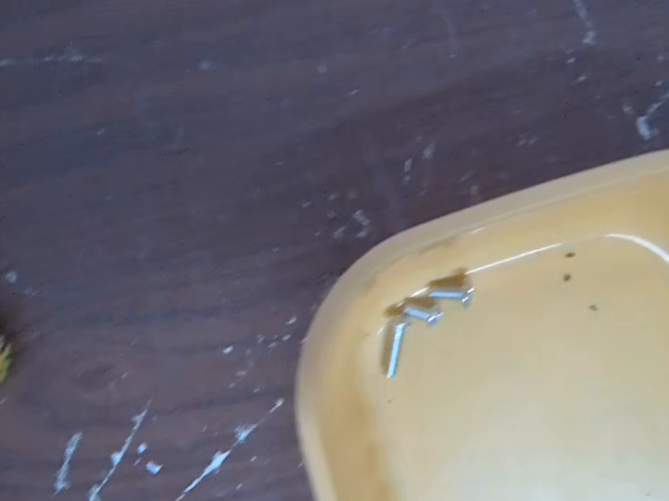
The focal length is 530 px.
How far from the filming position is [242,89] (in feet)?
0.75

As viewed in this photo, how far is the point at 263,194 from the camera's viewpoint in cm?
22.6

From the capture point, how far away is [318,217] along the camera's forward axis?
223 millimetres

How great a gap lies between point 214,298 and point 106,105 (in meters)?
0.09

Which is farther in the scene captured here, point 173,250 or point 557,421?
point 173,250

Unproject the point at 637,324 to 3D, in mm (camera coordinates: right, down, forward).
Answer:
(122, 28, 199)

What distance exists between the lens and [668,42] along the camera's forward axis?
20.5cm

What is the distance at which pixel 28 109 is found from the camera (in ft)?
0.80

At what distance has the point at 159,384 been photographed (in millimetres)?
230

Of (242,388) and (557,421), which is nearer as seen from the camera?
(557,421)

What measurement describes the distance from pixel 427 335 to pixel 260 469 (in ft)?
0.29

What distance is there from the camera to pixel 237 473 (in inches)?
8.79

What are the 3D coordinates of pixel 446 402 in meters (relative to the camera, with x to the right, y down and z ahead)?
(0.047, 0.059, 0.210)

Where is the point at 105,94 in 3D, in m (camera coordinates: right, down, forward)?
(-0.092, -0.059, 0.238)

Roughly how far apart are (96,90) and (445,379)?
0.18 m

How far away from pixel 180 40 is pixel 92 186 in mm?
67

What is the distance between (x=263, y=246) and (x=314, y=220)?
0.02m

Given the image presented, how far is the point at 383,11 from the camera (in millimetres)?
222

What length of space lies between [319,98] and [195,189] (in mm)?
62

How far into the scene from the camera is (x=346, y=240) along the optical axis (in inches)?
8.69
